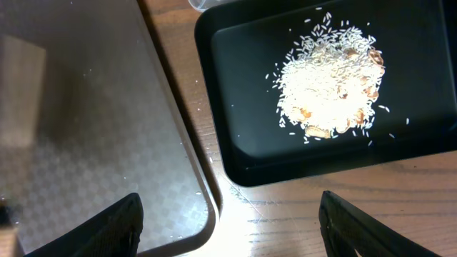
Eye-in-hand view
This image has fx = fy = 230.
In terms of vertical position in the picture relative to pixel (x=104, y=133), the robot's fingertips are further down.
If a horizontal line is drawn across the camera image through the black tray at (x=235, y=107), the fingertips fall below it.
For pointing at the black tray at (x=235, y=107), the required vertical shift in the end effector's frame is down.
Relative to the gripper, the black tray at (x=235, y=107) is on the right.
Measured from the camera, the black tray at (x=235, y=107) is 27.4 centimetres away.
